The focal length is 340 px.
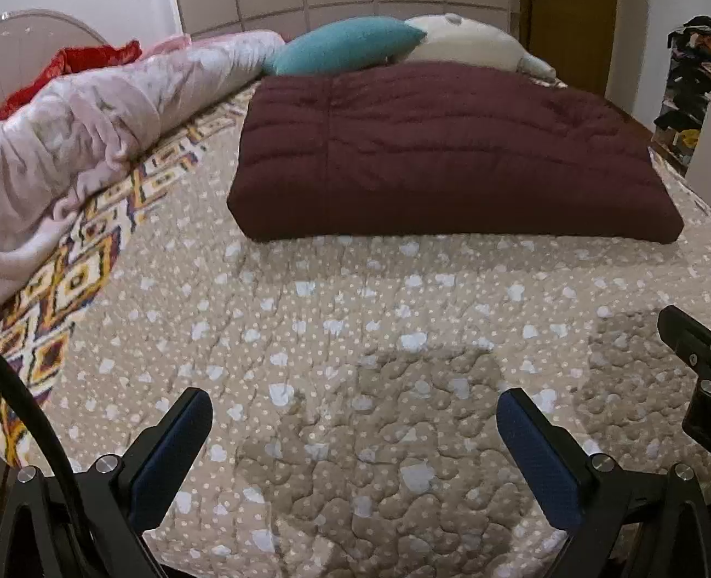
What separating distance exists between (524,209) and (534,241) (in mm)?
39

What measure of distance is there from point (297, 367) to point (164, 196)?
38.6 cm

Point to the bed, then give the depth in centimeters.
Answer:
(303, 310), 27.0 centimeters

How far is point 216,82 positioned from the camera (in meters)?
0.75

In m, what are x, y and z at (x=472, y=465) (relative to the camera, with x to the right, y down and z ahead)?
(0.069, 0.104, 0.172)

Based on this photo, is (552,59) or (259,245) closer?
(259,245)

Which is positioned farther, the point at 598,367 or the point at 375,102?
the point at 375,102

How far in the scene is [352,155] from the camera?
0.29 m

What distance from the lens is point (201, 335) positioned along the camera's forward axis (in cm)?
25.8

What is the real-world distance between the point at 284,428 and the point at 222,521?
75 mm

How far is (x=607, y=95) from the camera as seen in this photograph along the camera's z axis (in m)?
2.20

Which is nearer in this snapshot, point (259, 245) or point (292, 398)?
point (292, 398)

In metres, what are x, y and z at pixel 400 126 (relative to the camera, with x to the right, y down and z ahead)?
(0.044, -0.161, 0.304)

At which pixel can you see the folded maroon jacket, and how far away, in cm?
[446,152], 27.6 cm

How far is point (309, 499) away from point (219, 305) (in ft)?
0.60

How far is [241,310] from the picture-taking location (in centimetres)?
27.5

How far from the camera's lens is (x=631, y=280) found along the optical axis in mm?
253

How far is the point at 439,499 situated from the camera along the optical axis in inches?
6.30

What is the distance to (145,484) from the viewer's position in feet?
0.20
